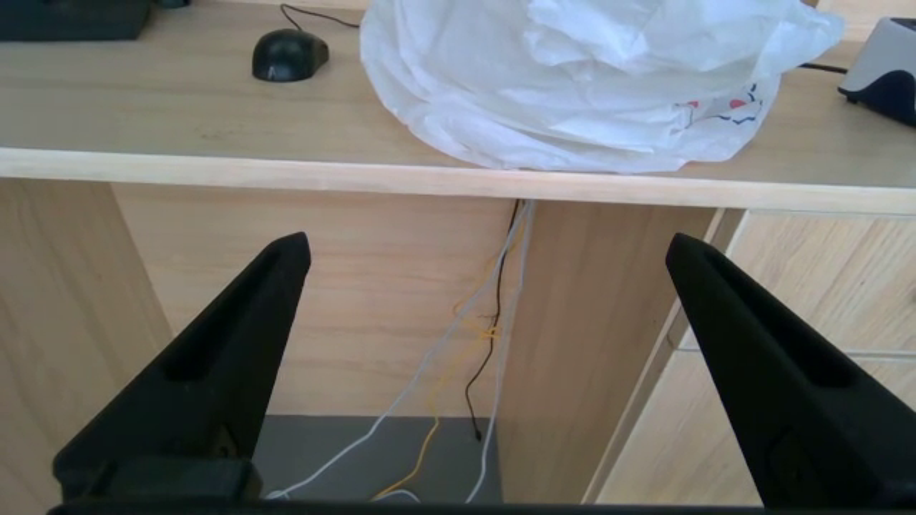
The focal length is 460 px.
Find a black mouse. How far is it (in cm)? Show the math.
Pixel: (291, 50)
Endpoints: (254, 55), (328, 55)
Apparent size = 328 - 254 = 74 px
Actual size ≈ 6.5 cm
Depth = focal length · actual size / apparent size = 460 · 6.5 / 74 = 40.4 cm
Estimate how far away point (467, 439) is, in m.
1.045
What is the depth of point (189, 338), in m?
0.089
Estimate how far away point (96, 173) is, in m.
0.274
